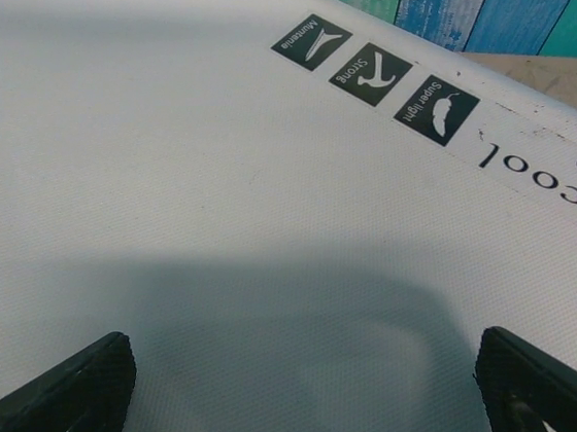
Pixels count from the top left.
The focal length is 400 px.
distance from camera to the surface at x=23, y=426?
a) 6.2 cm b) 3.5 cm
a
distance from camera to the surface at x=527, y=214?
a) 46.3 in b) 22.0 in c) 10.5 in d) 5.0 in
d
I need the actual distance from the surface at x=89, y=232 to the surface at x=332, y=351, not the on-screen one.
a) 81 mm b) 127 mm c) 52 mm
a
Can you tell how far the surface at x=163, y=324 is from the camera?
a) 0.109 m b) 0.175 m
a
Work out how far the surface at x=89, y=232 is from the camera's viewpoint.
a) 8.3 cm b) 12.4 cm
b
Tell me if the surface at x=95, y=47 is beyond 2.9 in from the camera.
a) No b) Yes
b
